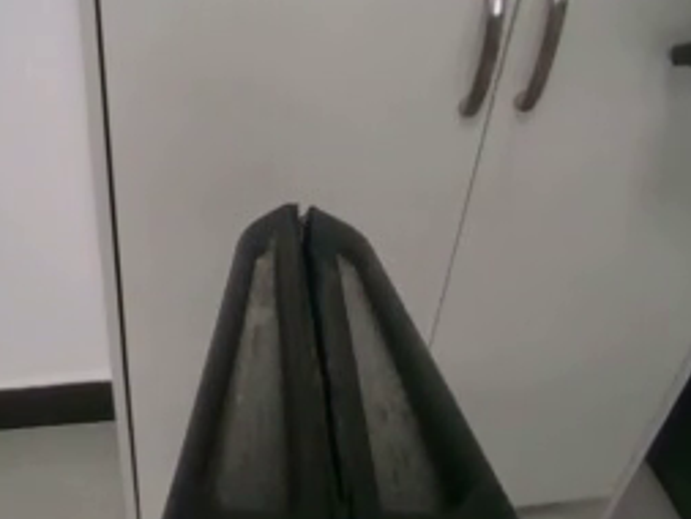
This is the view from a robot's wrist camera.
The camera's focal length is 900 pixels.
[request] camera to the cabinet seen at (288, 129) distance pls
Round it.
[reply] 55 centimetres or so.
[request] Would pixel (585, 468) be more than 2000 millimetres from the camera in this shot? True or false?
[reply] false
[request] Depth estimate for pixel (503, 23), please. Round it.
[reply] Its depth is about 55 centimetres.
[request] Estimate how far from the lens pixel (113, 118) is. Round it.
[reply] It's about 50 centimetres away.
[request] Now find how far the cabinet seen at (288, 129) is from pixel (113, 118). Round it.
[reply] I get 11 centimetres.
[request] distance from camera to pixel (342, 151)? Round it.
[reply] It's 57 centimetres away.
